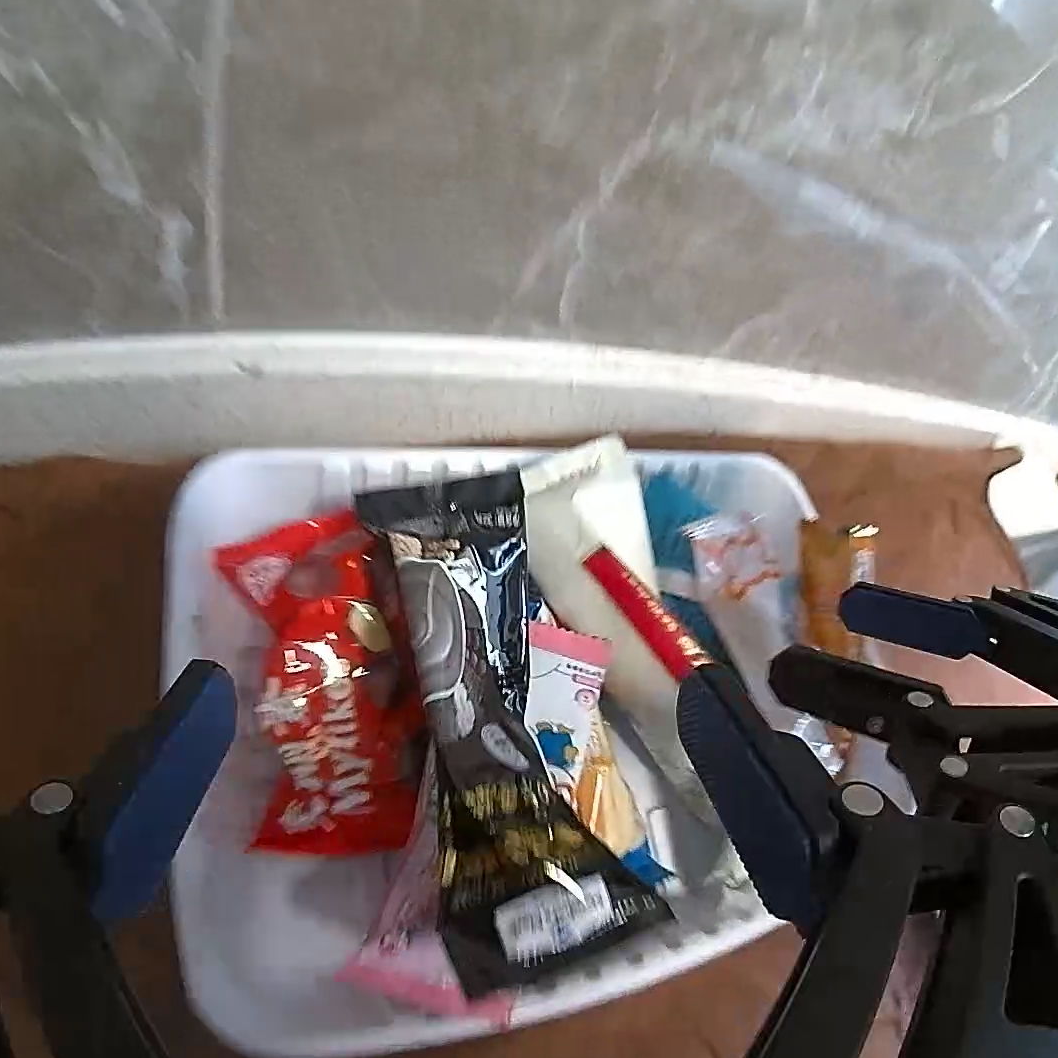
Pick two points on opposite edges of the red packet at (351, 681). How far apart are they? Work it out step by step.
Physical size ≈ 4.8 cm
Endpoints: (261, 693), (416, 674)
Apparent size = √((416 − 261)² + (693 − 674)²) = 156 px
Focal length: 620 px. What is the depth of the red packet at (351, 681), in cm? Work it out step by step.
Depth = focal length × physical size ÷ apparent size = 620 × 4.8 ÷ 156 = 19.1 cm
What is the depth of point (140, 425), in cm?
22.6
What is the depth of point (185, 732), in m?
0.09
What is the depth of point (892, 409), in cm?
32.9
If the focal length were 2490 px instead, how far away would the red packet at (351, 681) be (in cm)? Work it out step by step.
Depth = focal length × physical size ÷ apparent size = 2490 × 4.8 ÷ 156 = 76.6 cm
